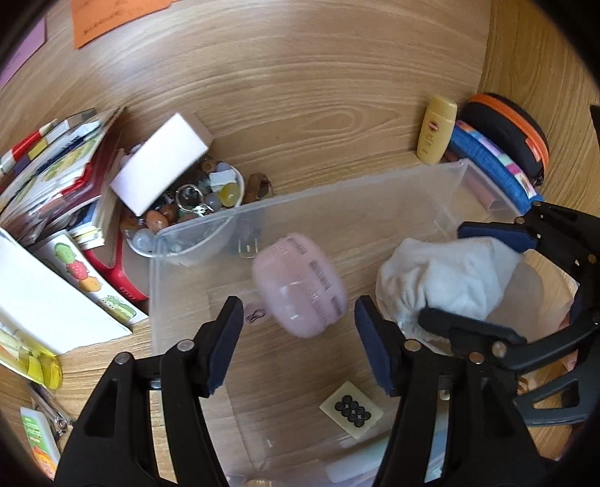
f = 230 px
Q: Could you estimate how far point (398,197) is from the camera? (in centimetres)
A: Roughly 16 centimetres
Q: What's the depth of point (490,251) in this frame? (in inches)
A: Roughly 4 inches
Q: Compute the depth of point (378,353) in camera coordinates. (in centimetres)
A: Roughly 8 centimetres
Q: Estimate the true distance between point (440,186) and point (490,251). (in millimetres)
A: Roughly 93 millimetres
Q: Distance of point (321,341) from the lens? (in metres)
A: Roughly 0.15 metres
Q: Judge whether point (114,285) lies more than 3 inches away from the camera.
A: Yes
